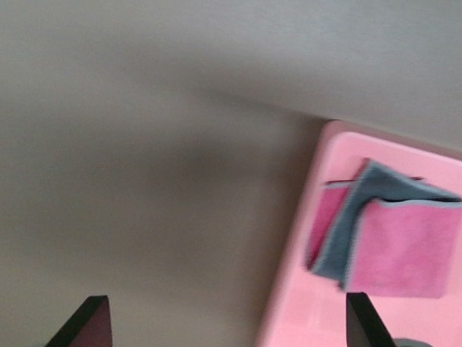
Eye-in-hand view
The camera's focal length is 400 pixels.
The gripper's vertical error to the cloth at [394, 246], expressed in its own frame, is 0.064 meters down.
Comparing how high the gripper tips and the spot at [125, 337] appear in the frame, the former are higher.
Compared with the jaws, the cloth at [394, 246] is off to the right.
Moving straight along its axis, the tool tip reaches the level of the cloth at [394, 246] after 0.241 meters.
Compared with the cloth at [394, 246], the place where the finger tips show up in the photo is lower.
